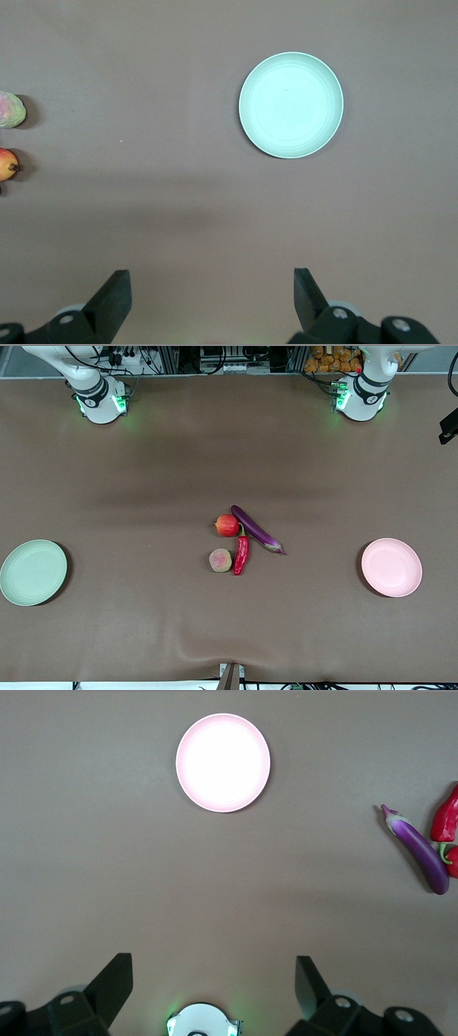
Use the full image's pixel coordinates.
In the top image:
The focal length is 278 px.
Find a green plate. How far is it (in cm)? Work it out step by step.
Pixel: (290, 104)
Edges: (291, 51), (291, 158)
Size in the image = 158 - 51 = 107 px
Real size ~ 22.4 cm
Depth = focal length * real size / size in the image = 278 * 22.4 / 107 = 58.2 cm
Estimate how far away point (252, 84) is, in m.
0.598
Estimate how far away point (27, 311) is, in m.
0.691
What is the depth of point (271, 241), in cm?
65.0
